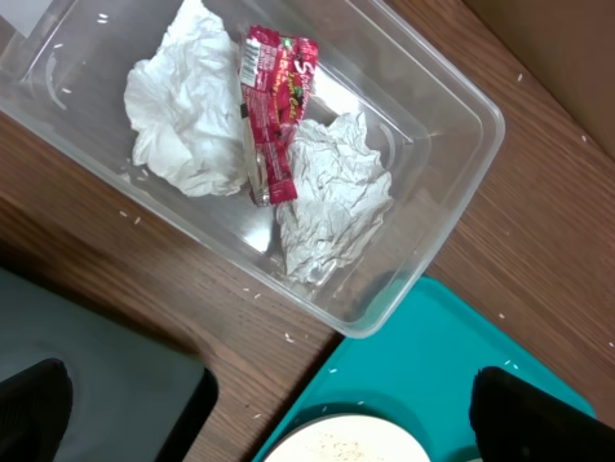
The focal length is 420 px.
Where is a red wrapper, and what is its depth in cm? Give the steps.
Pixel: (278, 65)
Endpoints: (257, 203), (282, 35)
Size in the image = √((282 - 257)² + (203 - 35)²) = 170 px
Physical size ≈ 13.3 cm
Depth = focal length × physical size / size in the image = 420 × 13.3 / 170 = 32.9 cm
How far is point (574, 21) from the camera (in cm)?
33.0
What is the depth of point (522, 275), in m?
0.423
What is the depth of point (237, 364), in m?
0.373
